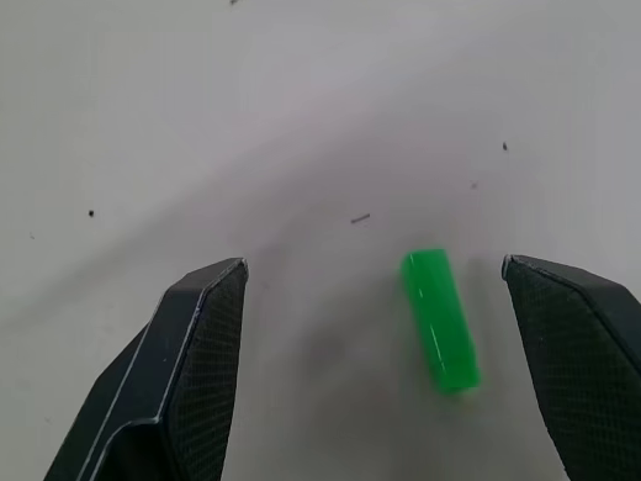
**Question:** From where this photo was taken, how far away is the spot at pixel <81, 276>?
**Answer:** 0.122 m.

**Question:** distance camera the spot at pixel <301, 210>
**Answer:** 0.128 m.

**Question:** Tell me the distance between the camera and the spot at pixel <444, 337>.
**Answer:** 0.101 m.

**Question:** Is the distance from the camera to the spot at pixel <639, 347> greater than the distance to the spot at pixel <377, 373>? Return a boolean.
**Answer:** False

